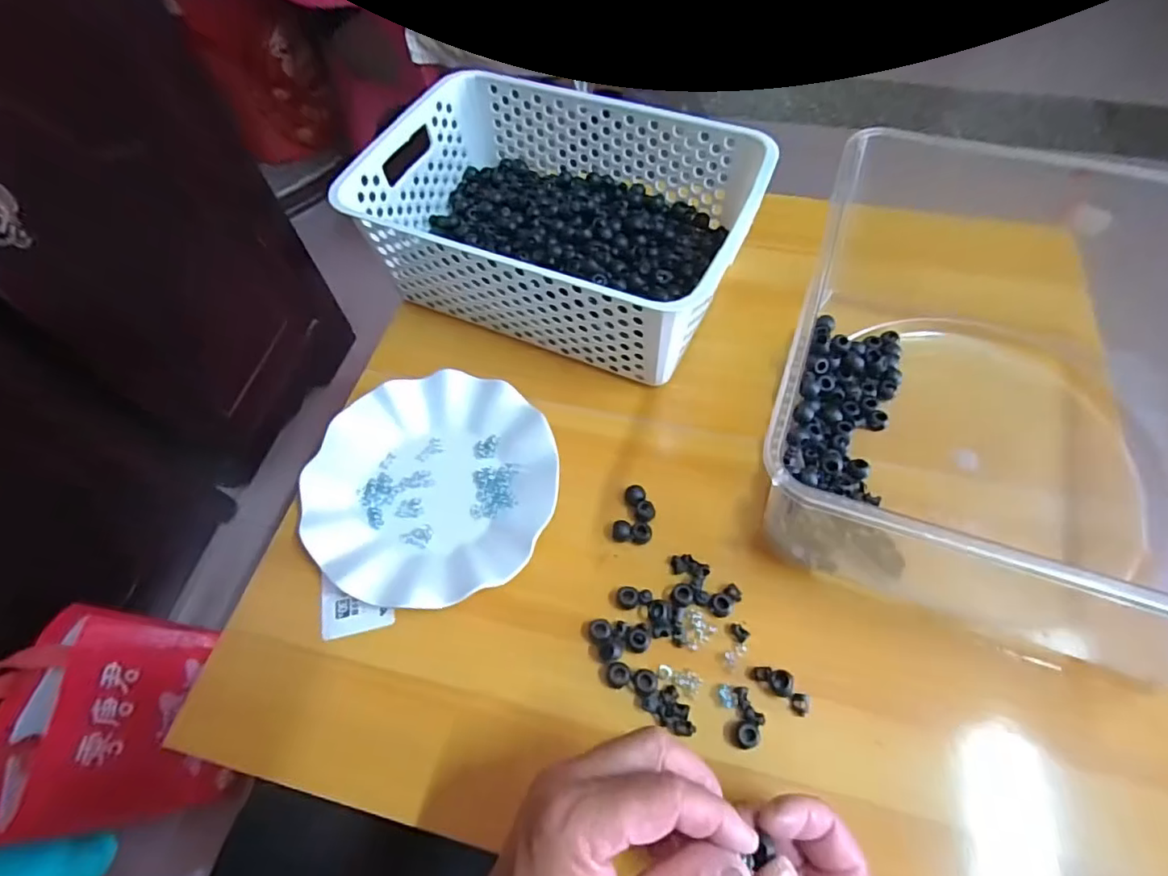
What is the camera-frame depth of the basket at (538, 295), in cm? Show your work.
Edges: (339, 174), (711, 304)
Real size across the view ≈ 33.8 cm
Size in the image = √((711 − 339)² + (304 − 174)²) = 394 px
Focal length ≈ 570 px
Depth = focal length × real size ÷ size in the image = 570 × 33.8 ÷ 394 = 48.9 cm
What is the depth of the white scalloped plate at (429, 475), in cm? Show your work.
Edges: (298, 488), (559, 488)
Real size across the view ≈ 19.5 cm
Size in the image = 559 − 298 = 261 px
Depth = focal length × real size ÷ size in the image = 570 × 19.5 ÷ 261 = 42.6 cm
